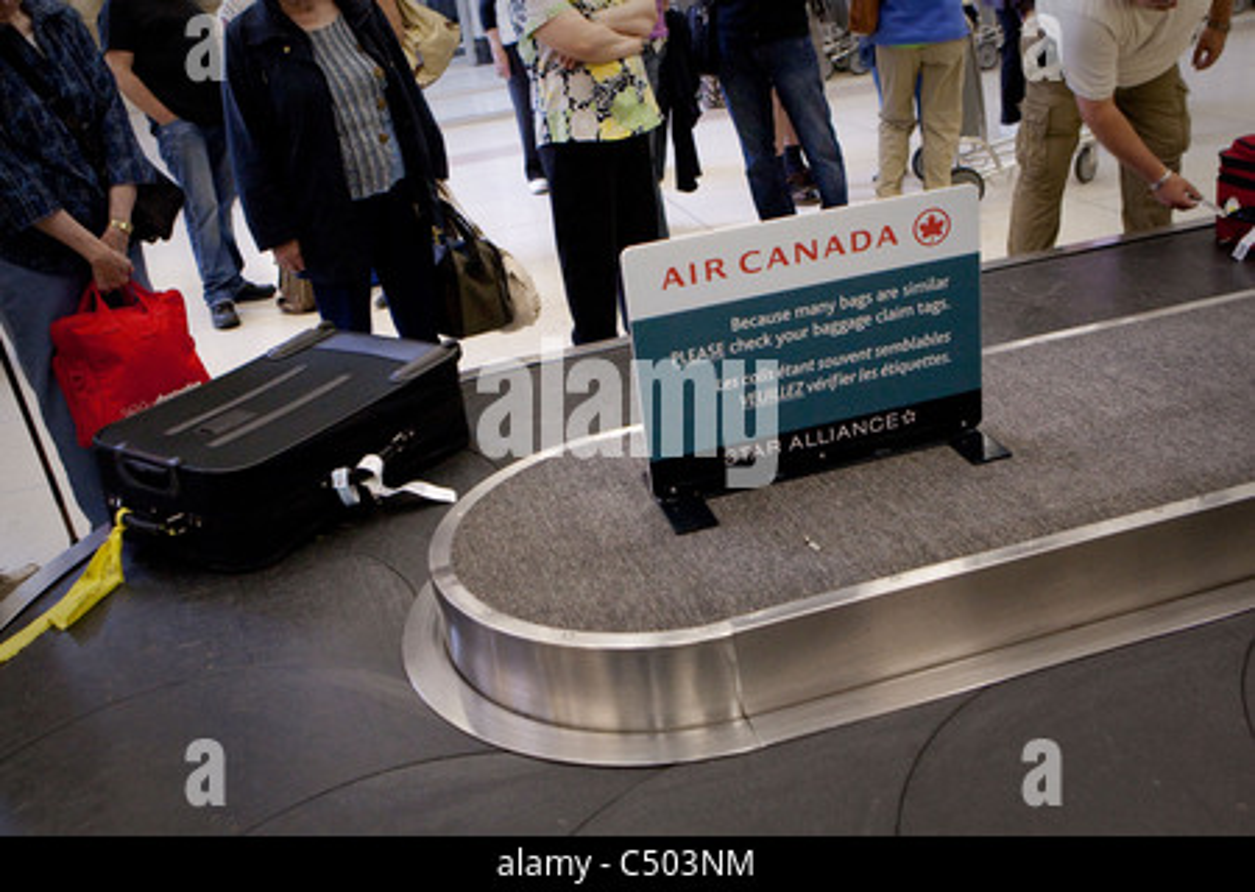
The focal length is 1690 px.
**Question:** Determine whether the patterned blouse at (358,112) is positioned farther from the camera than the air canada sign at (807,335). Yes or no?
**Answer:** yes

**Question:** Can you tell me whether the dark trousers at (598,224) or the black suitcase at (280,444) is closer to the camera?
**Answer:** the black suitcase

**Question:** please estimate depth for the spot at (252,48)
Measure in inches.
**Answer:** 154.9 in

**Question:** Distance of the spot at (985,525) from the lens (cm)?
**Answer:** 281.7 cm

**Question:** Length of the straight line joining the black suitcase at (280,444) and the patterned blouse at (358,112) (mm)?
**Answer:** 1202 mm

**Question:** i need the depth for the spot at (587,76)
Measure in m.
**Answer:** 4.287 m

